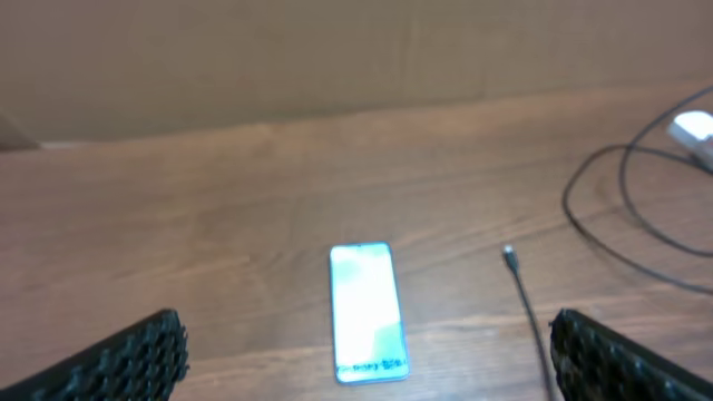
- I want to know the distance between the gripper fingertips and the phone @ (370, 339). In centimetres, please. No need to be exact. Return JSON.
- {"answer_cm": 32}
